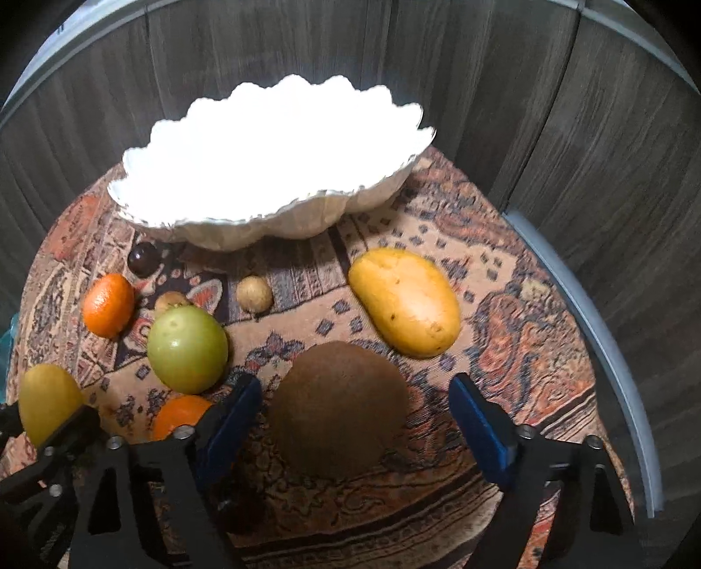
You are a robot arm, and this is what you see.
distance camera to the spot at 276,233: 5.7 in
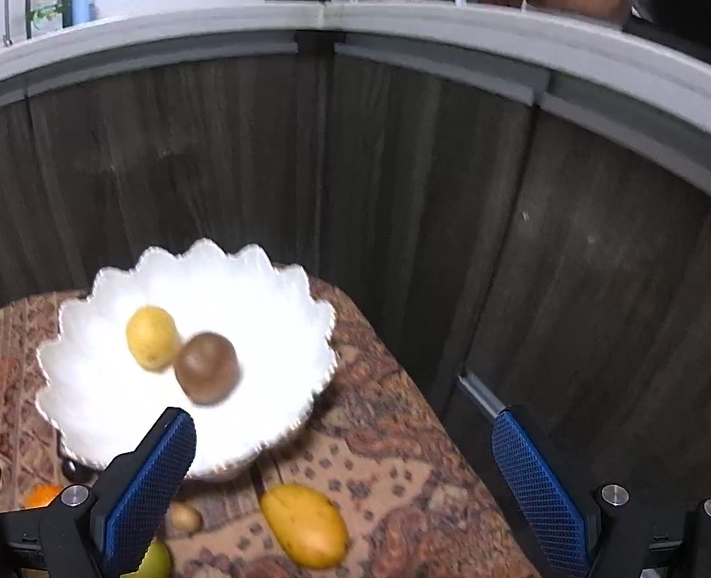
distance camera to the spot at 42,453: 10.7 in
